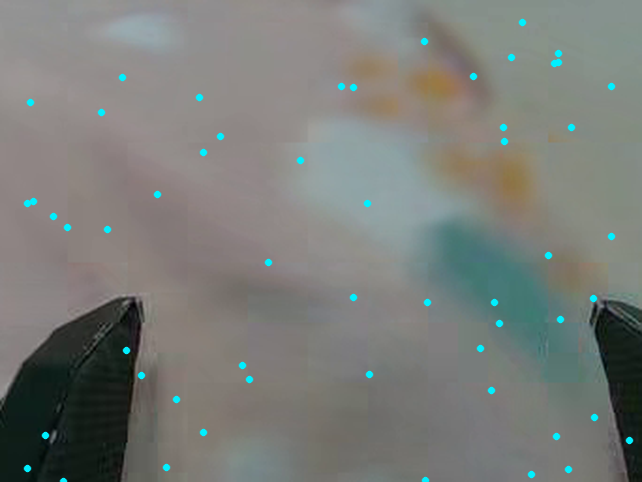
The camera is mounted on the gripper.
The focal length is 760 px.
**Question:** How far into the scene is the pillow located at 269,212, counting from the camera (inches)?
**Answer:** 5 inches

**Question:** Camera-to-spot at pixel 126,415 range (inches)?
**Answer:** 4 inches

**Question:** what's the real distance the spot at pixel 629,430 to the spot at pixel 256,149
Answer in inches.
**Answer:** 3 inches

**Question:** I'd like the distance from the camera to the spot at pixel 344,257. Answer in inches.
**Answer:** 5 inches

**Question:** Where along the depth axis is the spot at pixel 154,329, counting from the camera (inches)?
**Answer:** 4 inches

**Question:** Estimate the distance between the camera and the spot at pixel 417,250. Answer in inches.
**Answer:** 5 inches

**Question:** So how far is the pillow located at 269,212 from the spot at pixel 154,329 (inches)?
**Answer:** 1 inch

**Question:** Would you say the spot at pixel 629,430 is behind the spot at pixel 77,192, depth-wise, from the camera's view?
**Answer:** nope

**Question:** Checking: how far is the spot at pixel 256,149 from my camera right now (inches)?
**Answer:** 5 inches

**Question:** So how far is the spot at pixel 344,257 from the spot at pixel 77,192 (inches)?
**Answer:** 2 inches

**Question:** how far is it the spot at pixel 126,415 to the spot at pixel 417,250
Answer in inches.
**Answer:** 2 inches

